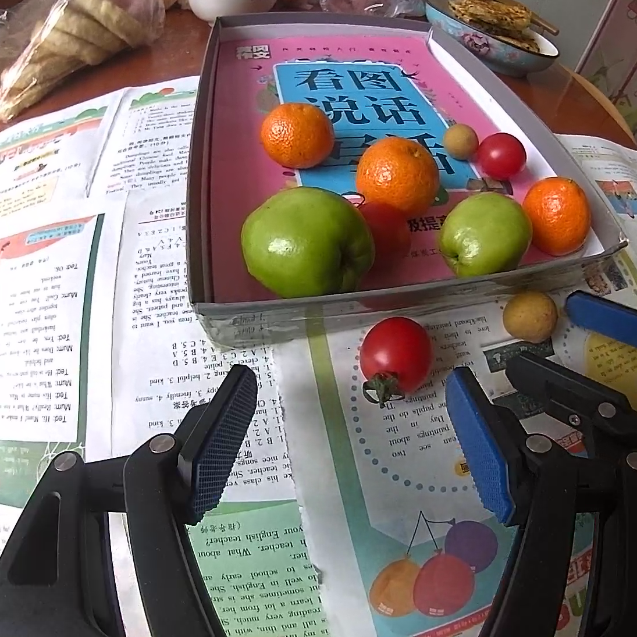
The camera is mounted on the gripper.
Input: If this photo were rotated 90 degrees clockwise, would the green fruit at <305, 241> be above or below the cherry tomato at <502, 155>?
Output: above
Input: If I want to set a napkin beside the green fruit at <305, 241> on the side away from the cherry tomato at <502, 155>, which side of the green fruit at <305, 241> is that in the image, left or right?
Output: left
